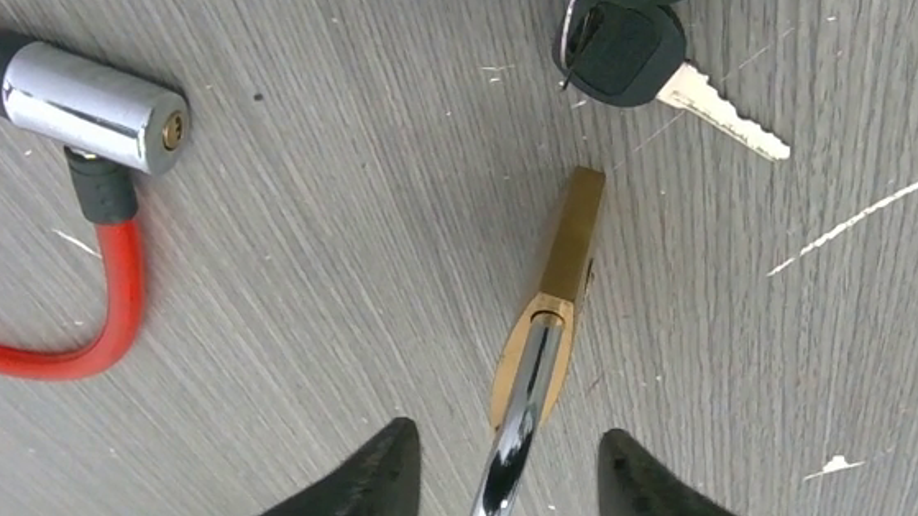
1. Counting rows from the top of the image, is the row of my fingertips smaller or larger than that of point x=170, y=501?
Smaller
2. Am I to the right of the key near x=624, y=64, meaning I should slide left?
No
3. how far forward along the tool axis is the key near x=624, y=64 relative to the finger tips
7.2 centimeters
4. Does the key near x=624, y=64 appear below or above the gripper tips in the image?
Above
